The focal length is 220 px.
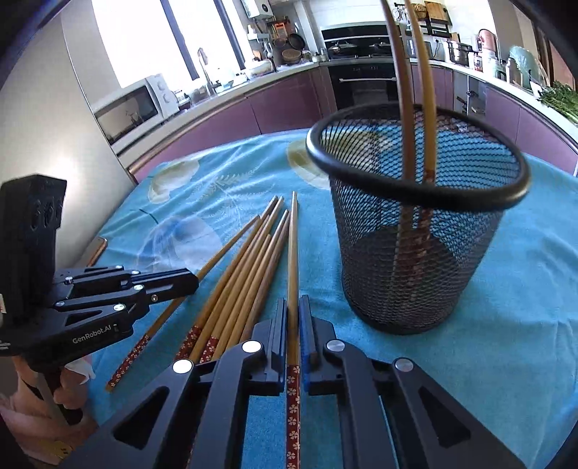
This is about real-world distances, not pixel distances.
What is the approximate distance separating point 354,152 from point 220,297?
0.129 metres

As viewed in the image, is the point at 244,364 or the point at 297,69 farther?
the point at 297,69

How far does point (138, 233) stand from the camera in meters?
0.269

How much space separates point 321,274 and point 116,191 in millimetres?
548

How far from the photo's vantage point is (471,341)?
8.8cm

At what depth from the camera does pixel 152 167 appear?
0.582m

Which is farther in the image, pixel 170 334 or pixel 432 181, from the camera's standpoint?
pixel 170 334

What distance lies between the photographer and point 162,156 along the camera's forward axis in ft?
1.991

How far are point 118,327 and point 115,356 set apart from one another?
0.349 feet

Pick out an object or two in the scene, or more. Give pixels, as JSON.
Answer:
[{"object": "black mesh cup", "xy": [451, 270]}]

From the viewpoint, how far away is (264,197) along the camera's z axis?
0.230 m

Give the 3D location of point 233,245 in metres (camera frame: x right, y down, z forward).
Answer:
(-0.052, -0.003, 0.193)

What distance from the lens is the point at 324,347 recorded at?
0.257ft

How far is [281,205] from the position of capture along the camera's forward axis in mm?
214

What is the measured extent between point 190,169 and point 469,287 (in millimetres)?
418

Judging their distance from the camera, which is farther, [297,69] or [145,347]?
[297,69]

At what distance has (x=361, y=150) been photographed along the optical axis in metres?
0.103

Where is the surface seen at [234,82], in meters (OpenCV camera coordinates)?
(-0.465, -1.375, 1.404)
